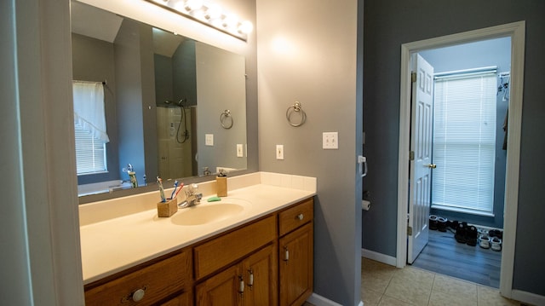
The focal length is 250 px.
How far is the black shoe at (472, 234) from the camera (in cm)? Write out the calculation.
Edge pixels: (472, 225), (471, 246)
Physical size parallel to the image plane ≈ 24.1 cm
Size in the image = sqrt((472 - 471)^2 + (246 - 225)^2) = 21 px
Depth = focal length * physical size / size in the image = 250 * 24.1 / 21 = 286.9 cm
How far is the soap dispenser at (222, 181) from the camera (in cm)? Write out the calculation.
Edge pixels: (221, 169), (221, 197)
Physical size parallel to the image plane ≈ 18.9 cm
Size in the image = 197 - 169 = 28 px
Depth = focal length * physical size / size in the image = 250 * 18.9 / 28 = 168.8 cm
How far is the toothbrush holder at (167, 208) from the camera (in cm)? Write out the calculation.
Edge pixels: (156, 208), (177, 208)
Physical size parallel to the image plane ≈ 10.7 cm
Size in the image = 177 - 156 = 21 px
Depth = focal length * physical size / size in the image = 250 * 10.7 / 21 = 127.4 cm
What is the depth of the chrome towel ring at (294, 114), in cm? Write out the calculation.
Edge pixels: (290, 105), (301, 126)
Physical size parallel to the image plane ≈ 17.0 cm
Size in the image = sqrt((301 - 290)^2 + (126 - 105)^2) = 24 px
Depth = focal length * physical size / size in the image = 250 * 17.0 / 24 = 177.1 cm
